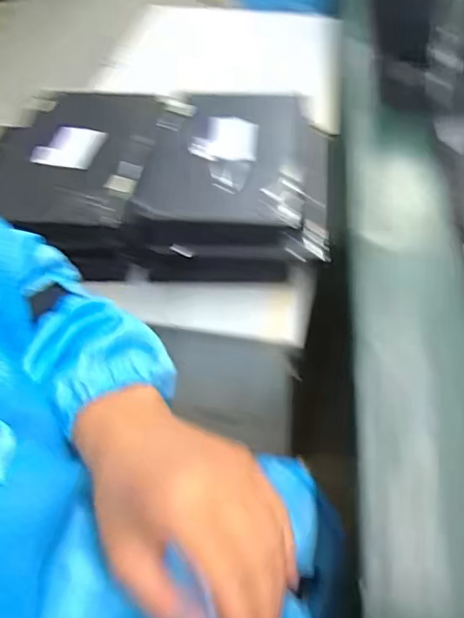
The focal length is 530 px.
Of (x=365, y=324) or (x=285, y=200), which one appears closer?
(x=365, y=324)

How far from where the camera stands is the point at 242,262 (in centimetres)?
64.9

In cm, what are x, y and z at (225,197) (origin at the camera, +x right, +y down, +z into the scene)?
(-0.7, -12.6, 59.0)

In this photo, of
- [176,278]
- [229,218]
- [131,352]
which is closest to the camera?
[131,352]

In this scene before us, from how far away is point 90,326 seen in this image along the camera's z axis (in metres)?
0.38

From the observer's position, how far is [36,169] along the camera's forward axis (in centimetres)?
64.8

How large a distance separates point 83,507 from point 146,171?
15.40 inches

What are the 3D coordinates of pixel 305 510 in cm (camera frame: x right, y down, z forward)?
(8.0, 21.2, 56.5)

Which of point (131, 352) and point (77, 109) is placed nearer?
point (131, 352)

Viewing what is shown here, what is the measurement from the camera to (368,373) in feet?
1.46

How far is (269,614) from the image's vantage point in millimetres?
288

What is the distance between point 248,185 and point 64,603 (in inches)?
16.70

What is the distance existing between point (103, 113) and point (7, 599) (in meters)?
0.58

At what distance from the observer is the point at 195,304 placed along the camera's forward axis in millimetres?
640

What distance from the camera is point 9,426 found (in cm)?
29.5

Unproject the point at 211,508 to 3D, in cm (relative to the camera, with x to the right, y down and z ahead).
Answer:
(-1.0, 10.6, 29.3)

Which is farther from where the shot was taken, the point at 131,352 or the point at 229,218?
the point at 229,218

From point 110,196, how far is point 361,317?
31.2cm

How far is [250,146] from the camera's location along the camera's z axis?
0.64 metres

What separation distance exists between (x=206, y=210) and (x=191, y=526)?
0.36m

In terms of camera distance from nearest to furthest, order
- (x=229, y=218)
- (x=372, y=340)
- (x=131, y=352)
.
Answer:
1. (x=131, y=352)
2. (x=372, y=340)
3. (x=229, y=218)

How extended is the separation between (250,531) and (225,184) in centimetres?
41.0

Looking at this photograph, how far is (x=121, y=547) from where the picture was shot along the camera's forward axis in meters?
0.31
